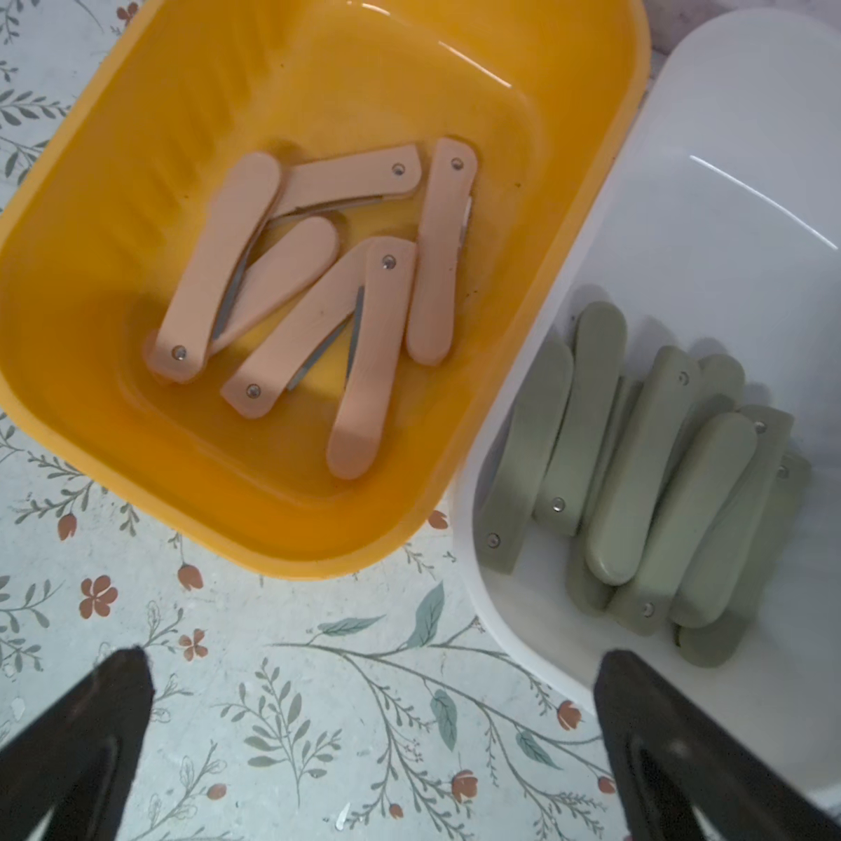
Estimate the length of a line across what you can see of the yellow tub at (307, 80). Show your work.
Real size ≈ 16.7 cm
Opposite edges: (79, 99), (529, 328)
Size in the image = √((529 - 79)² + (328 - 99)²) = 505 px
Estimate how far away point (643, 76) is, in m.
0.17
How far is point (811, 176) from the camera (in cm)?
22.5
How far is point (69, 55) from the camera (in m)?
0.23
